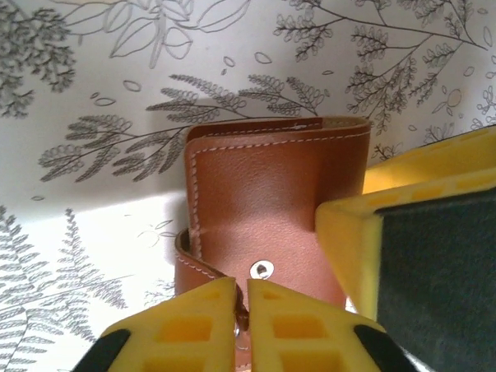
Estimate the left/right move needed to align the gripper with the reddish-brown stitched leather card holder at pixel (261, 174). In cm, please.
right 0.7cm
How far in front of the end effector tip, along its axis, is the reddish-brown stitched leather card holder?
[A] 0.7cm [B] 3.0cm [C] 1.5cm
B
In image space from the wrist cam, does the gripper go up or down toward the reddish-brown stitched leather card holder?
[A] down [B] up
B
